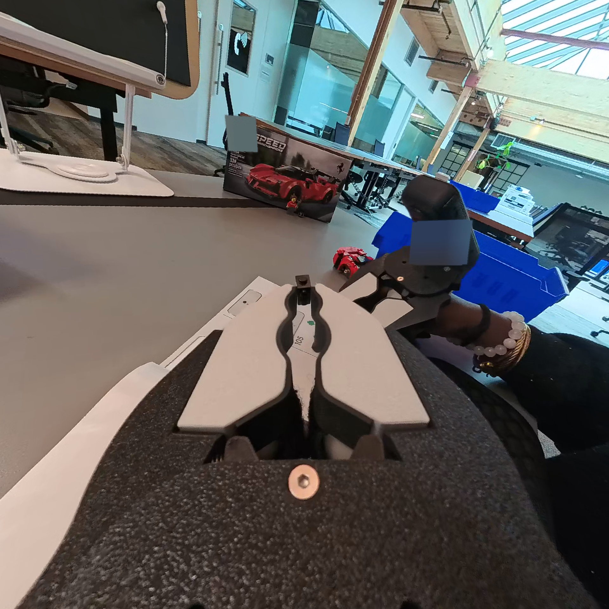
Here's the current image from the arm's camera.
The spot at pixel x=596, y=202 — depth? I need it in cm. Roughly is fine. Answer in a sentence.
The spot at pixel x=596, y=202 lies at roughly 483 centimetres from the camera.
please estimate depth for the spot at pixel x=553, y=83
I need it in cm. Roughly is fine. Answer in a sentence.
The estimated depth of the spot at pixel x=553, y=83 from the camera is 479 centimetres.
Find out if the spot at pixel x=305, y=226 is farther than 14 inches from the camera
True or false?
true
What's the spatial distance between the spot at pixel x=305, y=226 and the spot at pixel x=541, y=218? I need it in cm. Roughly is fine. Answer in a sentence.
The estimated distance from the spot at pixel x=541, y=218 to the spot at pixel x=305, y=226 is 317 centimetres.
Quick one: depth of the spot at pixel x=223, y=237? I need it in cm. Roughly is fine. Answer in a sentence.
In camera coordinates, the spot at pixel x=223, y=237 has a depth of 39 centimetres.
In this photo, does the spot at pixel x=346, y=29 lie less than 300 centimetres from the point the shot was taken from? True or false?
false
